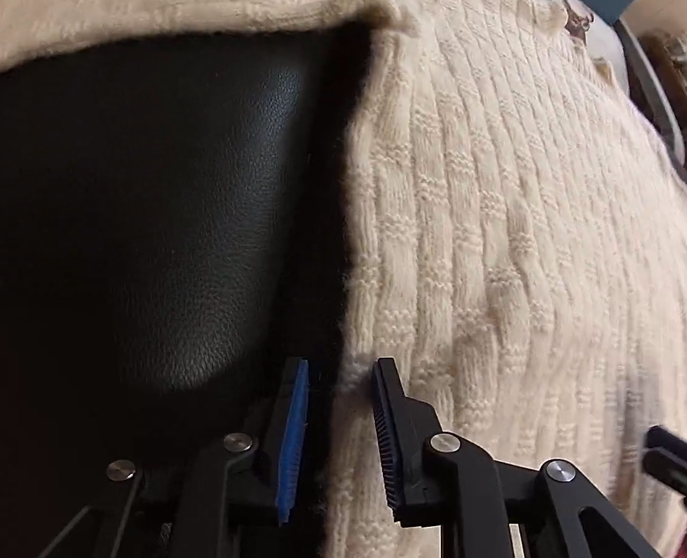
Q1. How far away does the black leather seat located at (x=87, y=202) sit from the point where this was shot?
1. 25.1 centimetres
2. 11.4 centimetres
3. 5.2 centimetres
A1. 2.

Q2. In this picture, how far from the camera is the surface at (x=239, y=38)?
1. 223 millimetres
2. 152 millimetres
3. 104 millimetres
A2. 2.

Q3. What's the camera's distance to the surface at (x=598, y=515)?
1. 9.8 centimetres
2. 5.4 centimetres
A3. 2.

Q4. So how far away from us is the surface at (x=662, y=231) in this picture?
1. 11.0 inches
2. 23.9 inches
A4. 1.

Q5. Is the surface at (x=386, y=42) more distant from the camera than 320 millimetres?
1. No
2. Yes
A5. 1.

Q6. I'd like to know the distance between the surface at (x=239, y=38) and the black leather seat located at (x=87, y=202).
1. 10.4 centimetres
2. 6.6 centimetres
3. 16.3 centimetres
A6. 1.

